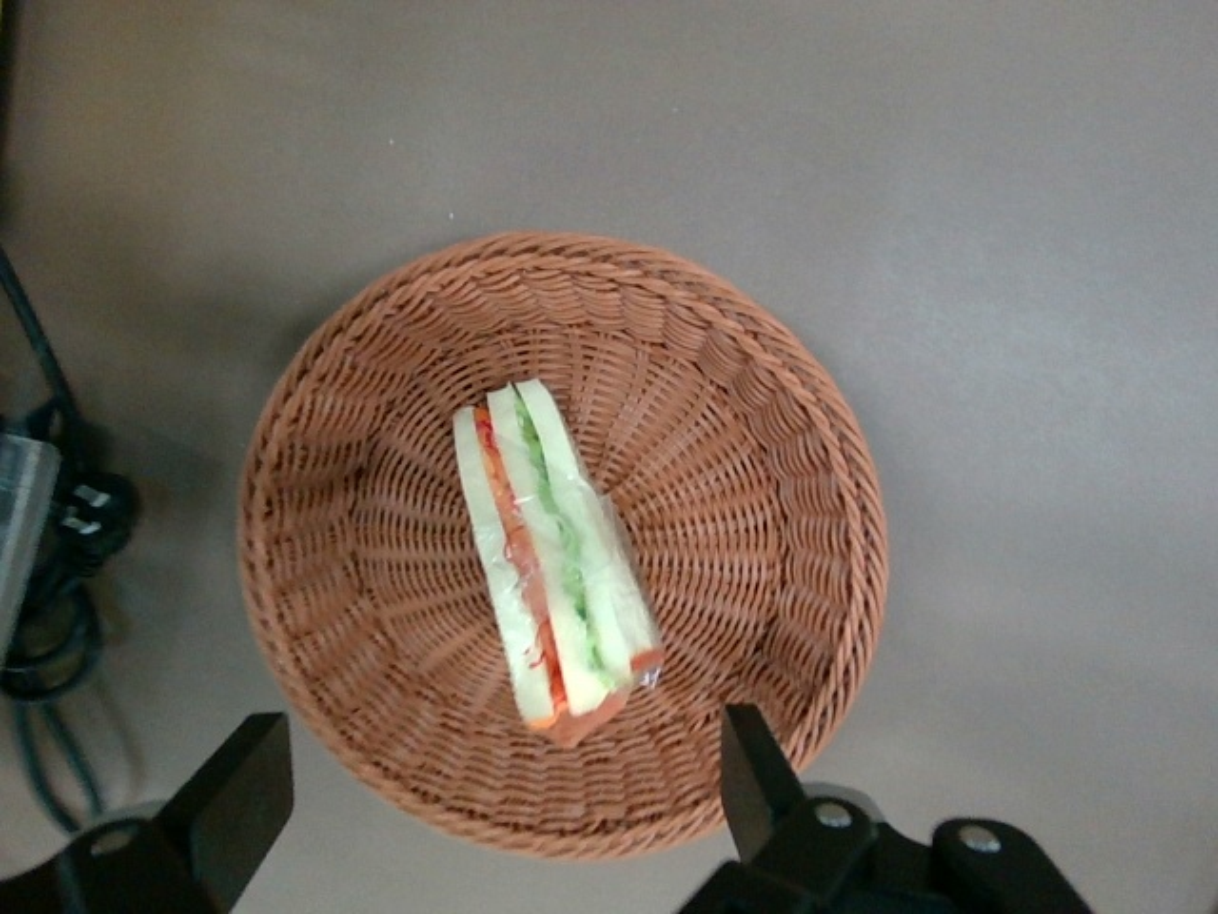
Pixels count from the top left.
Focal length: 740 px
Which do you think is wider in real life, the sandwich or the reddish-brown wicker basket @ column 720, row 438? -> the reddish-brown wicker basket
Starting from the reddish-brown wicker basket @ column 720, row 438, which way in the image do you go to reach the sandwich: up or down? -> down
